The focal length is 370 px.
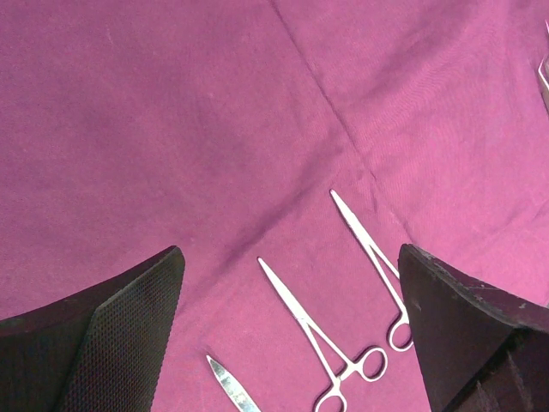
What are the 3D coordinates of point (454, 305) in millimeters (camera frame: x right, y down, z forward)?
(48, 26, 96)

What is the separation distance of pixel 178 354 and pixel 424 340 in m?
0.162

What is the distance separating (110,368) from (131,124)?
14.0 cm

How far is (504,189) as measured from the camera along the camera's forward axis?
330 mm

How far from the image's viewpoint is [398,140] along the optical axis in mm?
270

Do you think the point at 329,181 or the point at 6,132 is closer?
the point at 6,132

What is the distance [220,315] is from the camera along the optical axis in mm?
237

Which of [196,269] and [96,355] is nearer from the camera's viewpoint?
[96,355]

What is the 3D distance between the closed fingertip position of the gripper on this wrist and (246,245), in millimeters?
90

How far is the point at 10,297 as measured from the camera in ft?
0.622

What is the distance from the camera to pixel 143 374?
0.110m

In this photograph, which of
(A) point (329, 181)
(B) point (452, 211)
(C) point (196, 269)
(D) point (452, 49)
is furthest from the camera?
(B) point (452, 211)

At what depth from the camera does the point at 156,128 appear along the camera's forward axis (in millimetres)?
203

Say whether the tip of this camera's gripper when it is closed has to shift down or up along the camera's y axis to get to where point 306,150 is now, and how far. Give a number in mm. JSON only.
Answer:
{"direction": "up", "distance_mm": 55}

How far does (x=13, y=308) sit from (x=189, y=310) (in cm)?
8.9

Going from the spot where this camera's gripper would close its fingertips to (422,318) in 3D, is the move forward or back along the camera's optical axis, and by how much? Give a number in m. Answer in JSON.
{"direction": "back", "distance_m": 0.029}

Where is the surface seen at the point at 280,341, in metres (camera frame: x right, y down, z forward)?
(0.004, 0.094, 0.258)

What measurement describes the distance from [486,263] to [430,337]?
0.885ft

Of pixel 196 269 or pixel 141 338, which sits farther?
pixel 196 269

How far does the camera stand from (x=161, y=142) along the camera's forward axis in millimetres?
206

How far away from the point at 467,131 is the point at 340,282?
0.540 ft

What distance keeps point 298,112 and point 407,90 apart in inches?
3.58

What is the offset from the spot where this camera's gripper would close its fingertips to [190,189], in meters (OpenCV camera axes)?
(-0.055, -0.029, 0.067)

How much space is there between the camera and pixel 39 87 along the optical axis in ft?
0.590

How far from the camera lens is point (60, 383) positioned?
0.236ft

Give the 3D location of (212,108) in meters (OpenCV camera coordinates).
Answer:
(-0.035, -0.056, 0.213)

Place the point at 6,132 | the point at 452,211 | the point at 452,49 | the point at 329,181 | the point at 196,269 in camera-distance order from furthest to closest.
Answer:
the point at 452,211 > the point at 452,49 > the point at 329,181 > the point at 196,269 > the point at 6,132
